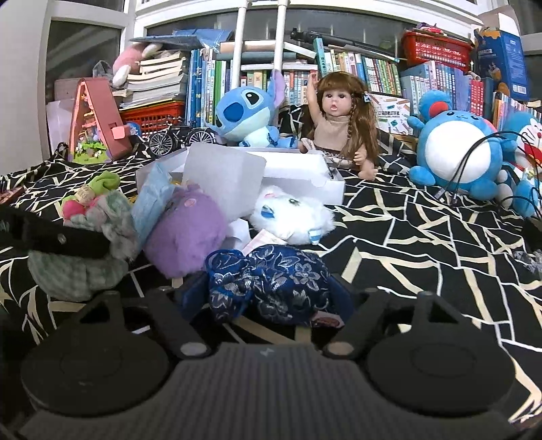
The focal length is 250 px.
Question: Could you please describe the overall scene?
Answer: A black gripper is positioned over a surface covered with a black and pale patterned cloth, with a dark blue patterned item near its fingers. Plush toys, white containers and a long-haired doll are arranged beyond it. Shelves filled with books and a few red baskets stand in the background.

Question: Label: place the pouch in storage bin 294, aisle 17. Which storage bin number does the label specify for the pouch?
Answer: The label specifies storage bin 294.

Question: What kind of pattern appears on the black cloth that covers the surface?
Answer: Pale geometric lines

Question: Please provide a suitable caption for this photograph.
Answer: A gripper reaches towards a patterned pouch amid plush toys, with a doll and shelves of books behind.

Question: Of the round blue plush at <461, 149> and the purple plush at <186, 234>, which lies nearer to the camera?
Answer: The round blue plush at <461, 149> and the purple plush at <186, 234> differ in depth, and the closer of them is the purple plush.

